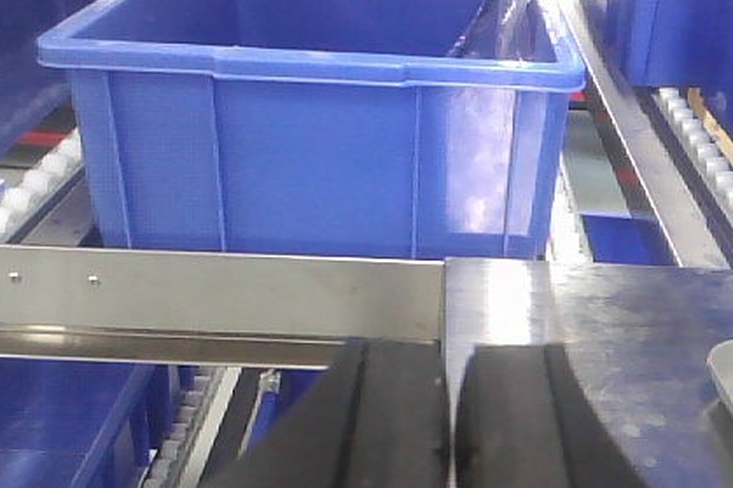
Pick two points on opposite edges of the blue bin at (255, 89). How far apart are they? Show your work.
Physical size ≈ 32.0 cm
Opposite edges: (72, 82), (567, 101)
Size in the image = √((567 − 72)² + (101 − 82)²) = 495 px
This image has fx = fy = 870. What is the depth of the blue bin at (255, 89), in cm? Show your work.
Depth = focal length × physical size / size in the image = 870 × 32.0 / 495 = 56.2 cm
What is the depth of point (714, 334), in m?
0.496
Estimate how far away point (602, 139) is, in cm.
89.2
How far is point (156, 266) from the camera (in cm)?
61.5
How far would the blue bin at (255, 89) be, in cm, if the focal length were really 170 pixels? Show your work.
Depth = focal length × physical size / size in the image = 170 × 32.0 / 495 = 11.0 cm
